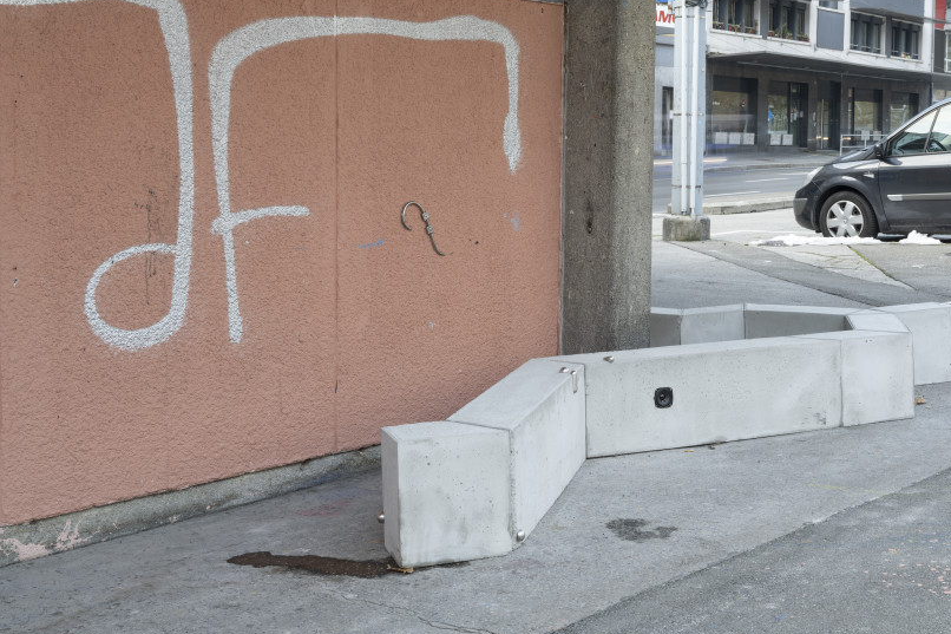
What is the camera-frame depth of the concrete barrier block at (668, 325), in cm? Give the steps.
Edges: (665, 307), (665, 346)
Real span across the line of sight ≈ 24.0 cm
Span in pixels = 346 - 307 = 39 px
Focal length ≈ 1170 px
Depth = focal length × real span / span in pixels = 1170 × 24.0 / 39 = 720.0 cm
